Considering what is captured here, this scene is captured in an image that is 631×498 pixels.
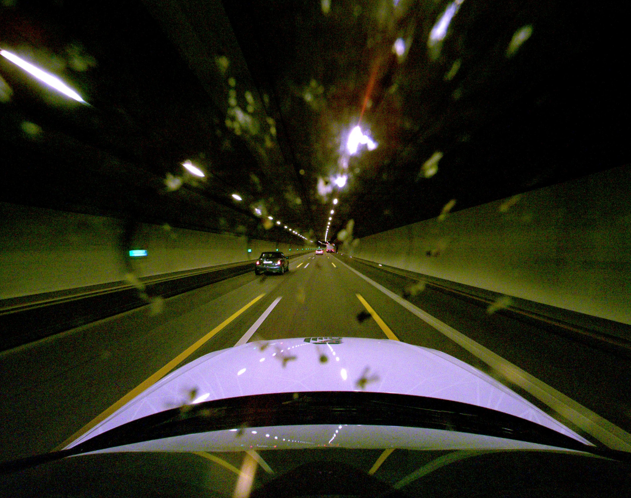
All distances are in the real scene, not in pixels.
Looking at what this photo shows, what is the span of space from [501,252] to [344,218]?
21.4 m

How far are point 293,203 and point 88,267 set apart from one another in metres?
13.1

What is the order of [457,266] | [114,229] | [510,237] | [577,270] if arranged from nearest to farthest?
1. [577,270]
2. [510,237]
3. [457,266]
4. [114,229]

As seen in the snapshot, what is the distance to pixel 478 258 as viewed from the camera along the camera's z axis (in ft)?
28.4

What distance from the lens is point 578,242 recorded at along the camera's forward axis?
530 cm

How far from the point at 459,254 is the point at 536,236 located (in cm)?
361

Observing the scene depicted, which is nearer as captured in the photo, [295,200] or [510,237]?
[510,237]

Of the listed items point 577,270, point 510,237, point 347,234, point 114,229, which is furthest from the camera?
point 347,234

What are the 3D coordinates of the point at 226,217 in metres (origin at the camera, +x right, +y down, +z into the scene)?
(-8.22, -2.95, 22.15)

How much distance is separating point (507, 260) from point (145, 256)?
1678 centimetres

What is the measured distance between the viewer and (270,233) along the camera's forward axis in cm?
4184

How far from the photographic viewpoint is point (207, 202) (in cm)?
1638

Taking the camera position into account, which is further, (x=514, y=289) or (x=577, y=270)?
(x=514, y=289)

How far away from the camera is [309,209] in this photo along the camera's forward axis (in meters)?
23.1

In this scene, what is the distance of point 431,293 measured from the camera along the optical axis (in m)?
7.67

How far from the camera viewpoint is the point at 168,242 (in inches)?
612

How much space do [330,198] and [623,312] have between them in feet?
48.6

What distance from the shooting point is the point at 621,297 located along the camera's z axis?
438 centimetres

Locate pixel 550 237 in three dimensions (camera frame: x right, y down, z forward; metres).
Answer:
(6.04, -0.29, 5.95)

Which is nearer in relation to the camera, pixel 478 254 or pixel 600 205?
pixel 600 205

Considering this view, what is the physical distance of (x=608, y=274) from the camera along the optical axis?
184 inches

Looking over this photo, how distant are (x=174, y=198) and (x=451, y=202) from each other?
48.8 ft

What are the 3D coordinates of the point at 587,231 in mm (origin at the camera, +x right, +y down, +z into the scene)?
(6026, -378, 5129)
